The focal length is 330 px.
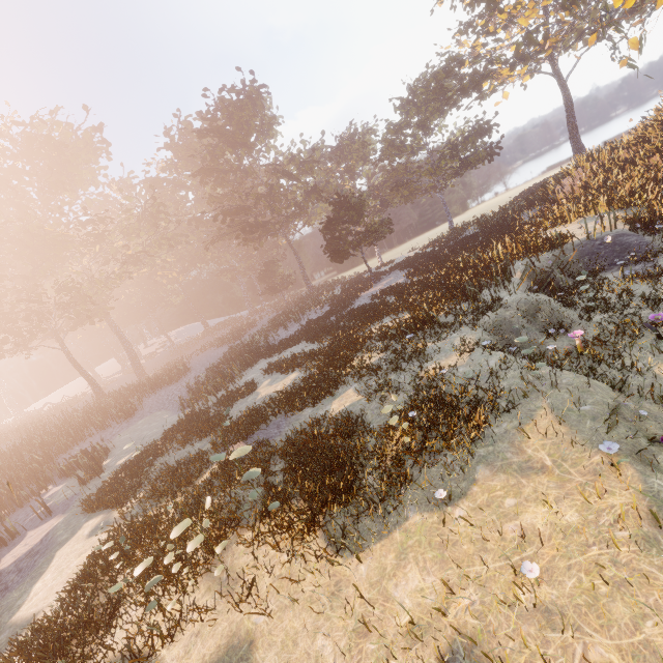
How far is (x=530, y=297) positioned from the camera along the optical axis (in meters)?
12.3

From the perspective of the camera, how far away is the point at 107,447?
70.2ft

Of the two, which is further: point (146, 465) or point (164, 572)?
point (146, 465)

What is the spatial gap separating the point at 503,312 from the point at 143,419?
27.5 meters

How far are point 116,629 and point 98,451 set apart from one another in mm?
18829

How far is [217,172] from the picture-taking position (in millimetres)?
42594

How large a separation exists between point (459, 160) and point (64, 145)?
4619 cm

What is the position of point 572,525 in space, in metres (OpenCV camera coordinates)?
(3.42, 2.76, 4.70)

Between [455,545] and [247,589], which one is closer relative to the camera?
[455,545]

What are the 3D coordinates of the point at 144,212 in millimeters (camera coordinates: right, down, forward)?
(-25788, -16359, 45719)

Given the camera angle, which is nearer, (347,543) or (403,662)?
(403,662)

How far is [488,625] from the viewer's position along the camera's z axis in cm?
424

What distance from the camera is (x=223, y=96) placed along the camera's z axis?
127ft

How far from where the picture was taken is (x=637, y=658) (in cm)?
340

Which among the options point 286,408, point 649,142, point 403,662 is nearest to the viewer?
point 403,662

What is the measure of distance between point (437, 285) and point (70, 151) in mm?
53875

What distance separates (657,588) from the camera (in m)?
3.76

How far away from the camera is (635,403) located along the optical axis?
673cm

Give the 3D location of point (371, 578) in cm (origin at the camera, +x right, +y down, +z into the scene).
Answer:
(66, 407, 546)

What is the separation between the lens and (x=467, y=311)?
1344cm

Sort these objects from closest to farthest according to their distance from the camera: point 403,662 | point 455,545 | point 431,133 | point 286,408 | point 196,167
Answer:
point 403,662 < point 455,545 < point 286,408 < point 431,133 < point 196,167

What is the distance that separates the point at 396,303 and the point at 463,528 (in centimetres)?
1640

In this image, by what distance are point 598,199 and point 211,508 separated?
81.9 feet
